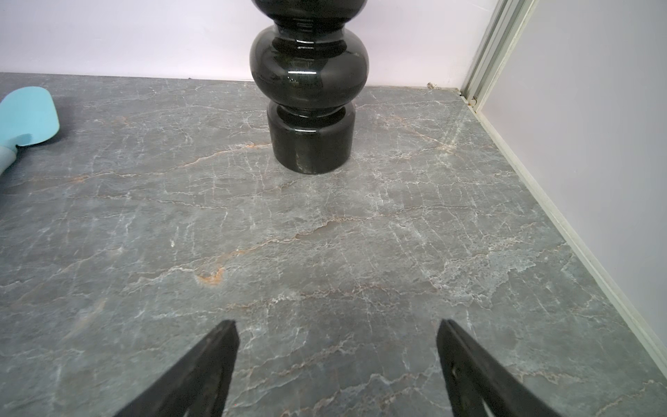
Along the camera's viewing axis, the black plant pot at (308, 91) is 18 centimeters out.
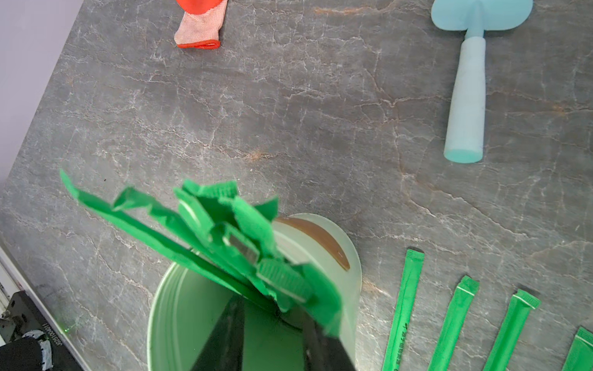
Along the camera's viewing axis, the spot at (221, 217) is 7 centimeters out.
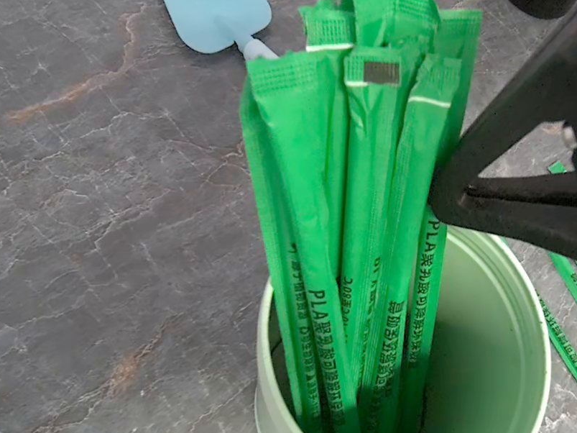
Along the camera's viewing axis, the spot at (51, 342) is 30 centimeters out.
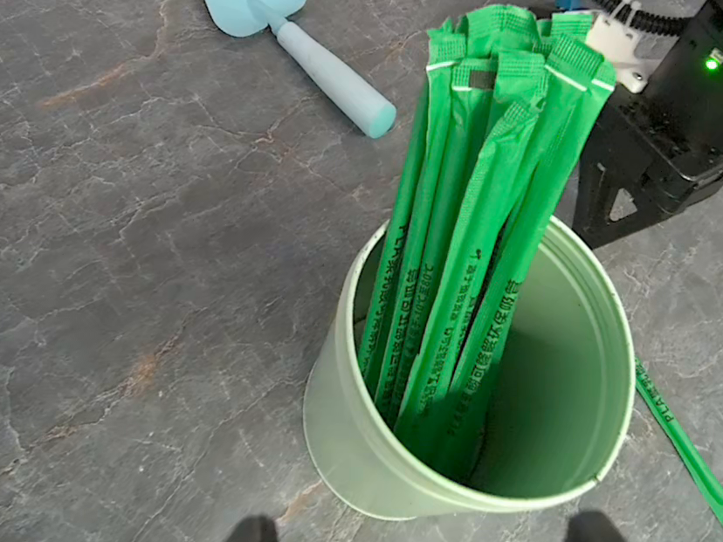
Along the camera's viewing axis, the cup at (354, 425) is 20 centimeters out.
